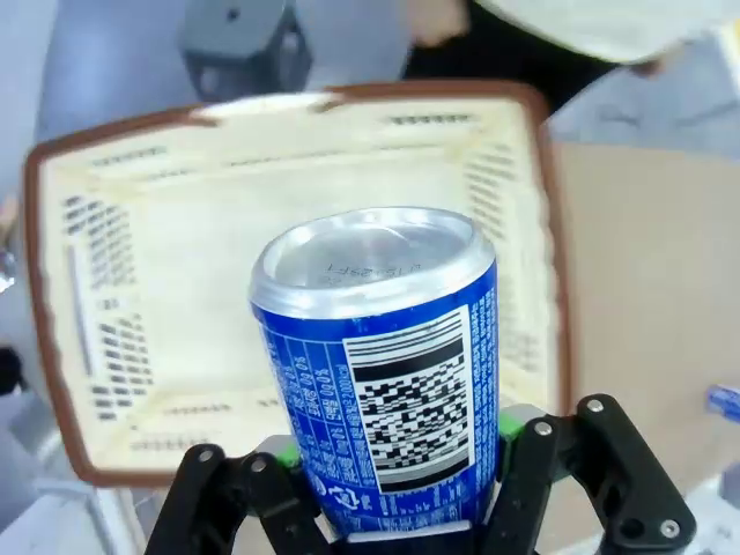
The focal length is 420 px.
**Question:** Estimate the distance between the camera and the spot at column 636, row 101.
a: 1994mm
b: 1308mm
**Answer:** b: 1308mm

**Question:** Need the farther of the spot at column 481, row 212 and the spot at column 303, row 308 from the camera.
a: the spot at column 481, row 212
b: the spot at column 303, row 308
**Answer:** a: the spot at column 481, row 212

**Question:** Which is nearer to the camera, would you say: the spot at column 538, row 248 or the spot at column 175, row 80?
a: the spot at column 175, row 80
b: the spot at column 538, row 248
**Answer:** b: the spot at column 538, row 248

**Question:** Is the spot at column 553, row 258 nearer the camera than the spot at column 666, row 382 is?
a: Yes
b: No
**Answer:** a: Yes

